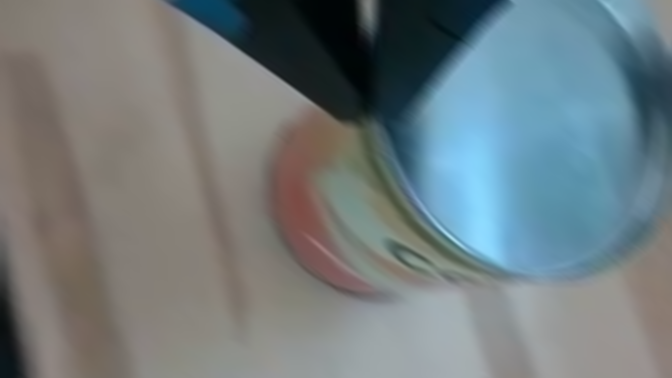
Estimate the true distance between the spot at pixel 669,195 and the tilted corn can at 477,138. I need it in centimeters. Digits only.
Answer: 3.9
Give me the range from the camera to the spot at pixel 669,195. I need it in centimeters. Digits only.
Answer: 11.5
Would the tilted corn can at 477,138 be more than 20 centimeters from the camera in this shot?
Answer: No.
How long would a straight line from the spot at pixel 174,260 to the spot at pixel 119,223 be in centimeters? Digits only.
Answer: 2.0
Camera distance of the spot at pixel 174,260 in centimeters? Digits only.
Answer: 20.1
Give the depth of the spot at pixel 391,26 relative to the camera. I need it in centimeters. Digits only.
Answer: 7.1
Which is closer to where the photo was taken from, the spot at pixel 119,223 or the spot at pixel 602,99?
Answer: spot at pixel 602,99
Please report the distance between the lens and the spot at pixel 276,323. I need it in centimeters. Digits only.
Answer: 20.0
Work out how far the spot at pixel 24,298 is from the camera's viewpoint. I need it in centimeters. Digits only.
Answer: 19.3
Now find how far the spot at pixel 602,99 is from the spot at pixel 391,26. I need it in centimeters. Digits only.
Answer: 6.6
